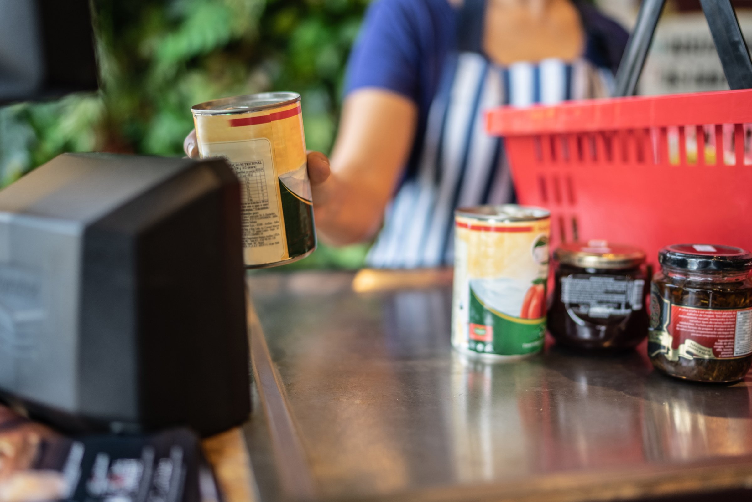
So how long's the gold jar lid near (599, 255), in mm?
About 70 mm

For a two-finger grasp, how wide is the glass jar with dark contents near (599, 296), in mm?
About 84 mm

How far does the glass jar with dark contents near (599, 296) lie from the point of view of this shot, in mm?
About 722 mm

